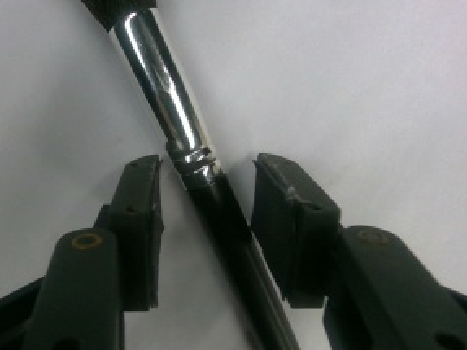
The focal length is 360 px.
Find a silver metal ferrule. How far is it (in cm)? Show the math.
Pixel: (137, 35)
Opposite edges: (149, 107), (190, 90)
Size in the image = sqrt((190 - 149)^2 + (107 - 90)^2) = 44 px
Real size ≈ 1.0 cm
Depth = focal length * real size / size in the image = 360 * 1.0 / 44 = 8.2 cm
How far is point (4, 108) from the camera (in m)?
0.099
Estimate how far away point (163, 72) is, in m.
0.079
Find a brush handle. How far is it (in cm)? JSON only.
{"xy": [218, 209], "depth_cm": 8.9}
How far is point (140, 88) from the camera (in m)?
0.081
